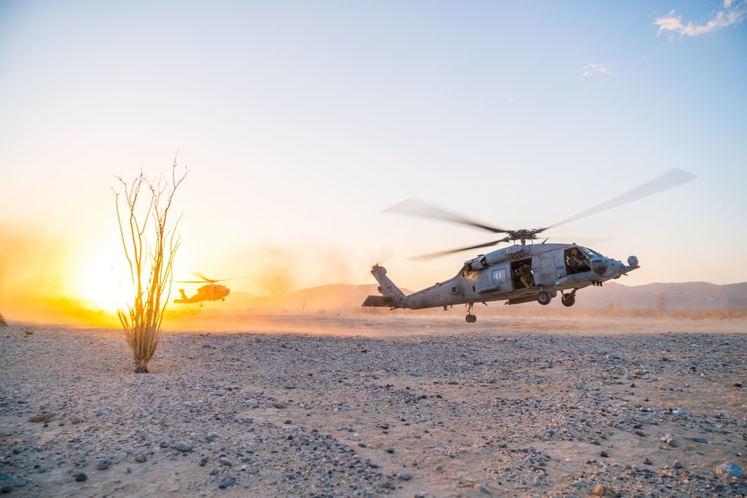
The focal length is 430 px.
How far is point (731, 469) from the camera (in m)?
5.715
